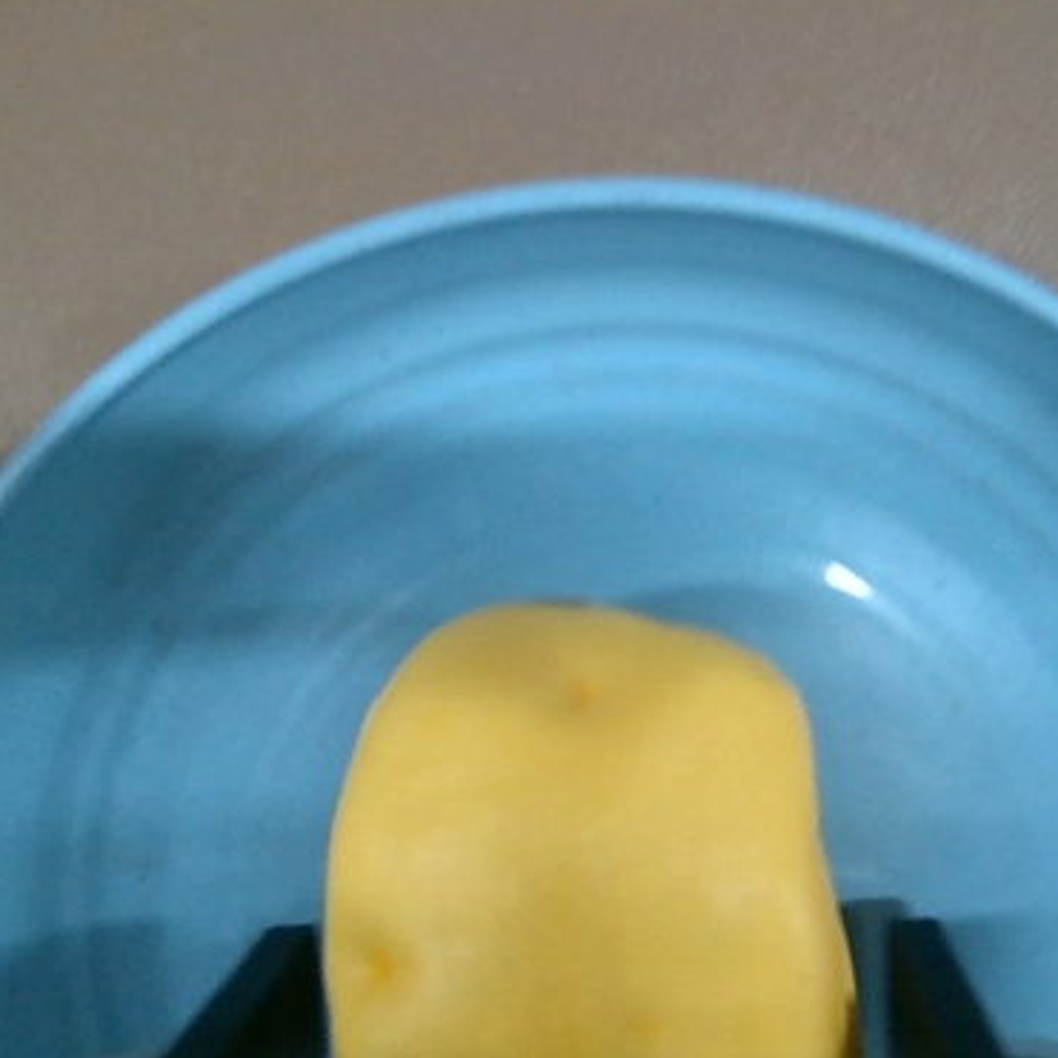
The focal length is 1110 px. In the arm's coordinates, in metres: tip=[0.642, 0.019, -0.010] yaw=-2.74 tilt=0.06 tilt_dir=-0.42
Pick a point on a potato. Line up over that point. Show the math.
Potato: pixel (590, 873)
Where the gripper would land: (605, 964)
Offset right in the image ≈ 0.005 m
Offset up in the image ≈ 0.034 m
Image right, in the arm's axes = (cos(yaw), sin(yaw)) = (cos(-2.74), sin(-2.74)) = (-0.920, -0.391)
Image up, in the arm's axes = (-sin(yaw), cos(yaw)) = (0.391, -0.920)
Move = offset right × image right + offset up × image up = 0.005 × (-0.920, -0.391) + 0.034 × (0.391, -0.920) = (0.009, -0.033) m
Goal = tip + move = (0.642, 0.019) + (0.009, -0.033) = (0.651, -0.014) m
Length of the move = √(0.009² + (-0.033)²) = 0.034 m
Lined up to begin with (within 0.02 m)? 0.034 ≥ 0.02, so no
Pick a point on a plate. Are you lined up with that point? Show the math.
Plate: pixel (1045, 590)
Where the gripper would land: (605, 964)
Offset right in the image ≈ 0.058 m
Offset up in the image ≈ 0.057 m
Image right, in the arm's axes = (cos(yaw), sin(yaw)) = (cos(-2.74), sin(-2.74)) = (-0.920, -0.391)
Image up, in the arm's axes = (-sin(yaw), cos(yaw)) = (0.391, -0.920)
Move = offset right × image right + offset up × image up = 0.058 × (-0.920, -0.391) + 0.057 × (0.391, -0.920) = (-0.031, -0.075) m
Goal = tip + move = (0.642, 0.019) + (-0.031, -0.075) = (0.611, -0.056) m
Length of the move = √((-0.031)² + (-0.075)²) = 0.081 m
Lined up (within 0.02 m)? 0.081 ≥ 0.02, so no
